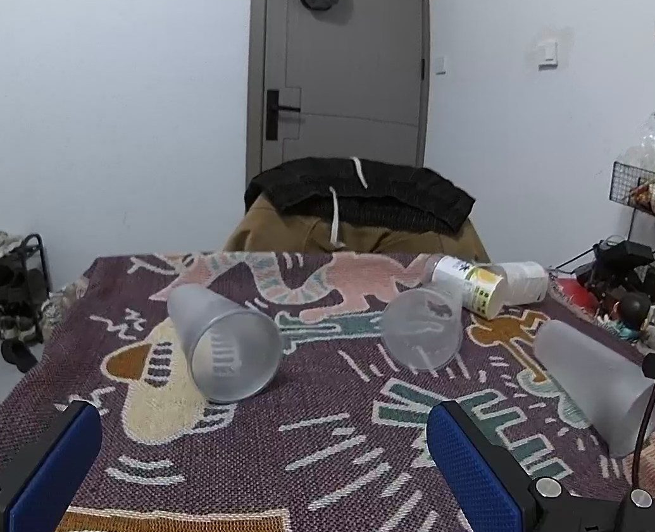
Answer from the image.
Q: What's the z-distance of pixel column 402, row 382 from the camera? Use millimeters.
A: Roughly 369 millimeters from the viewpoint.
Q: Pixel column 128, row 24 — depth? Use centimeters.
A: Somewhere near 131.0 centimeters.
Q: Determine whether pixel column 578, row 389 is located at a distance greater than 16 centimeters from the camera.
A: yes
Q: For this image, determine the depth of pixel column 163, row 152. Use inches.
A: That's 61.6 inches.
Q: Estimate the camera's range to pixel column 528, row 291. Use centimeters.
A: The camera is 55.4 centimeters from pixel column 528, row 291.
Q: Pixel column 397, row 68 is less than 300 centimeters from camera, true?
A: yes
